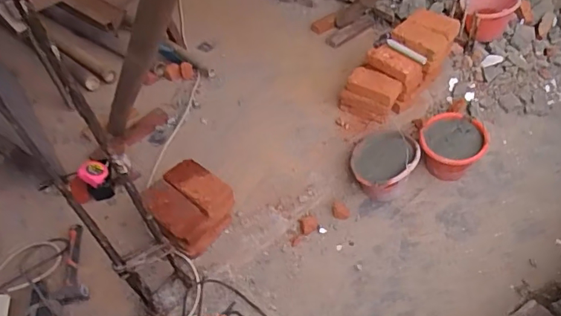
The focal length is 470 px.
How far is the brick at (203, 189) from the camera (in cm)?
144.8
